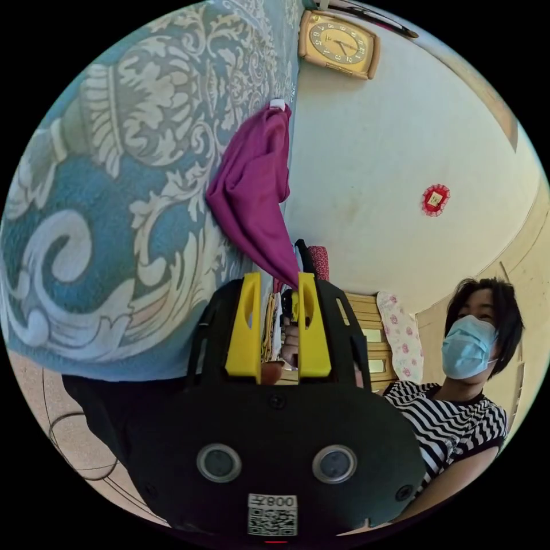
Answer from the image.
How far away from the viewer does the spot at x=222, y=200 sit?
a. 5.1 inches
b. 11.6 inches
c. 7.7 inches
a
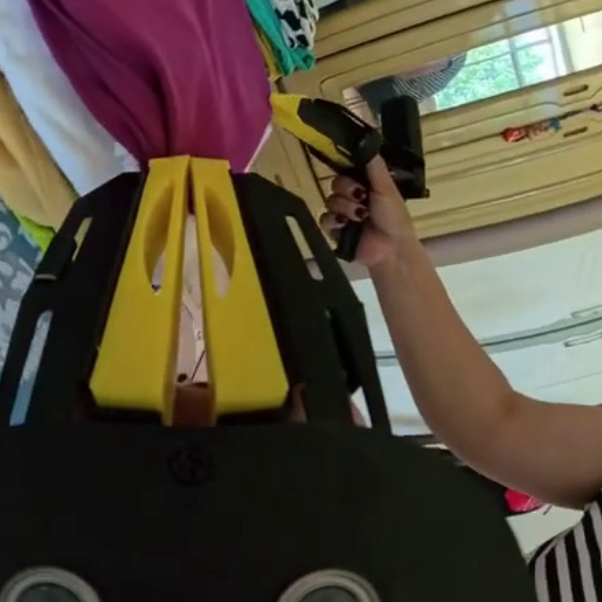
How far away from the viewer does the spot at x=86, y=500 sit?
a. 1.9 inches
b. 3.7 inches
a
